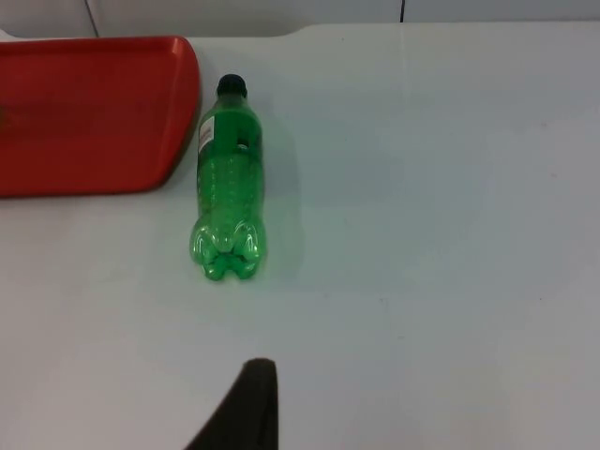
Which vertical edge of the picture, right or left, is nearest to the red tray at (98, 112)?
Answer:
Left.
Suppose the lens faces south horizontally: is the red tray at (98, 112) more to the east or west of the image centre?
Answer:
East.
